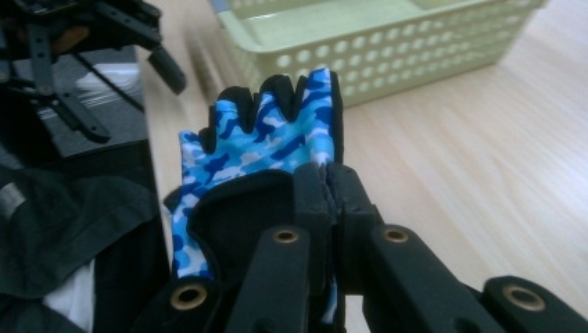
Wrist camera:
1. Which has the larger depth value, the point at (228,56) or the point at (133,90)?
the point at (133,90)
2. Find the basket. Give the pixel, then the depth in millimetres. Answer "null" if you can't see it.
(416,42), 246 millimeters
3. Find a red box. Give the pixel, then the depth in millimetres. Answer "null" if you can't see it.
null
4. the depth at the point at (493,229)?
209 millimeters
